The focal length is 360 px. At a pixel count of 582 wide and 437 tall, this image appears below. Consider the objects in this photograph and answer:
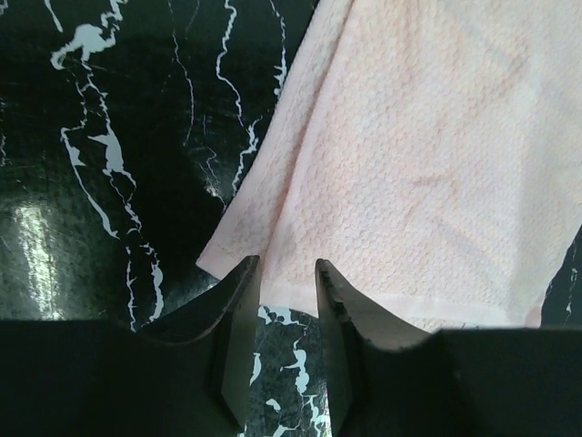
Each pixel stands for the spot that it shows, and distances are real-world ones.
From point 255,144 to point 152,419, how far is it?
0.129 meters

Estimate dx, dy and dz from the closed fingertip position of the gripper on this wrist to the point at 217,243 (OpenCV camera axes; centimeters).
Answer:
(-3.2, -1.0, 1.0)

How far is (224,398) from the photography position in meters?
0.067

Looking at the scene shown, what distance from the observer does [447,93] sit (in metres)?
0.196

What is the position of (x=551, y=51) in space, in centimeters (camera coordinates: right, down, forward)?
(16.1, -10.6, 21.8)

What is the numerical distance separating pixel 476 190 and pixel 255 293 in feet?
0.541

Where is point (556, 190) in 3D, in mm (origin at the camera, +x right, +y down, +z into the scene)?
(194, -23, 257)

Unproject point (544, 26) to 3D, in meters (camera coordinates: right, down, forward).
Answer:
(0.151, -0.117, 0.211)

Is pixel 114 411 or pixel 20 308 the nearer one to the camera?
pixel 114 411

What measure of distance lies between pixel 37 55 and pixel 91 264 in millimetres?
76

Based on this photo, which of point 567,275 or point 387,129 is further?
point 567,275

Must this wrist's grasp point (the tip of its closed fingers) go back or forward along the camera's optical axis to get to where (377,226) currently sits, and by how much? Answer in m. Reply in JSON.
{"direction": "forward", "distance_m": 0.044}

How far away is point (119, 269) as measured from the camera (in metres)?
0.144

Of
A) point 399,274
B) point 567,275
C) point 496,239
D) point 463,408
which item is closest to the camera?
point 463,408

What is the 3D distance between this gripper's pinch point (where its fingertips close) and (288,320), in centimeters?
4.8

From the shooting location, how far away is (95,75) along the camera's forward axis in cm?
12.6

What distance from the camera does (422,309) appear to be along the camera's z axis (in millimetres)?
222

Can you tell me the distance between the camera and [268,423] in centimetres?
19.4

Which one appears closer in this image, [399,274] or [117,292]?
[117,292]

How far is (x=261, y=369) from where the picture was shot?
0.184 metres

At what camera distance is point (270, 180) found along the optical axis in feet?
0.534

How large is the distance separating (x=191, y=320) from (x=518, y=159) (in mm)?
237

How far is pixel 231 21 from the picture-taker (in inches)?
5.57

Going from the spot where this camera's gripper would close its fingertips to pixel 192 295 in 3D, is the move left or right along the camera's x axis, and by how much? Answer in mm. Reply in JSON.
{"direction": "left", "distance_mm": 43}

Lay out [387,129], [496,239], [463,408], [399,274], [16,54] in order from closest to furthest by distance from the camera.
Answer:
[463,408], [16,54], [387,129], [399,274], [496,239]

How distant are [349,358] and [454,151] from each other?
0.181m

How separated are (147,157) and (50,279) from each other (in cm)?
5.9
